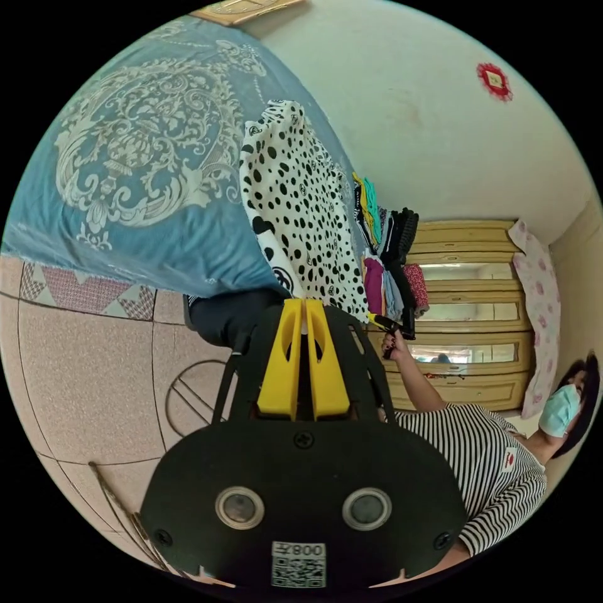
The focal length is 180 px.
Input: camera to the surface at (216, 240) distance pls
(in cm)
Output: 27.7 cm
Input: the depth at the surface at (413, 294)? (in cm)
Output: 140.0 cm
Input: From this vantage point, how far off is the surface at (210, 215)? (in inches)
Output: 10.0 in
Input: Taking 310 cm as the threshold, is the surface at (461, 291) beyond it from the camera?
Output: no
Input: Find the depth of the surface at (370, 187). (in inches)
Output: 43.6 in
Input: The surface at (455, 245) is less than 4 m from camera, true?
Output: yes
